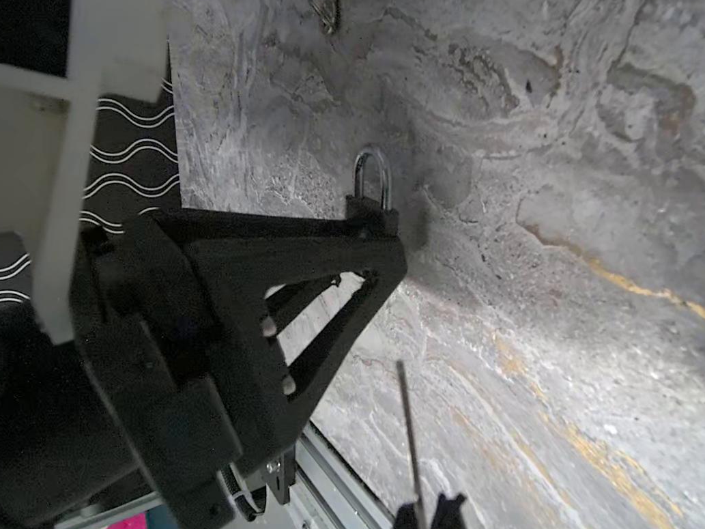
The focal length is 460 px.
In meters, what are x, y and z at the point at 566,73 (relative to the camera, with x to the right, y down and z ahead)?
(0.065, -0.054, 0.128)

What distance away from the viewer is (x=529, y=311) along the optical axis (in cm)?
15.1

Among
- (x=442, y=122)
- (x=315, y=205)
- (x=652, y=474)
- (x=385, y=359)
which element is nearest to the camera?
(x=652, y=474)

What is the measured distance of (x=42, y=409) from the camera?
13.1 cm

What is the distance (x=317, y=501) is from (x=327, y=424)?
6.3cm

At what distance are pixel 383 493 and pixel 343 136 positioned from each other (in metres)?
0.183

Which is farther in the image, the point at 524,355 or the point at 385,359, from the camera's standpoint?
the point at 385,359

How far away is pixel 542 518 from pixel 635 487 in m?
0.043

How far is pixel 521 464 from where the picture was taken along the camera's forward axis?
0.528ft

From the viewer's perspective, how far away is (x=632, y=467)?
0.402 ft

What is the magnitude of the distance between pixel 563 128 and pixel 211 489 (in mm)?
140

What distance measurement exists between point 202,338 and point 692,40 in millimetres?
146

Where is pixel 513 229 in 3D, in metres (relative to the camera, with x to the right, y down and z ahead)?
(0.057, -0.012, 0.153)

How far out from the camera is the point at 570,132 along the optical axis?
0.424ft

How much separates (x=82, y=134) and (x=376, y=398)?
0.584 feet

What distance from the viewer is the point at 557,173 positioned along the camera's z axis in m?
0.135

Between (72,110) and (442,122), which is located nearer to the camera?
(72,110)

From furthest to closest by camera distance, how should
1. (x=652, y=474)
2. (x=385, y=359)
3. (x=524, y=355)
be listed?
(x=385, y=359) > (x=524, y=355) > (x=652, y=474)

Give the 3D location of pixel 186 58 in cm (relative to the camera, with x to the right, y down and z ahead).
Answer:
(-16.1, -19.6, 50.0)

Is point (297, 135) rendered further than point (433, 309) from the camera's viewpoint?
Yes

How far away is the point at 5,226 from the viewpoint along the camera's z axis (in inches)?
4.87

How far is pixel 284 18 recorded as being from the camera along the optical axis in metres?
0.293

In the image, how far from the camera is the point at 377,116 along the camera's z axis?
0.713 ft
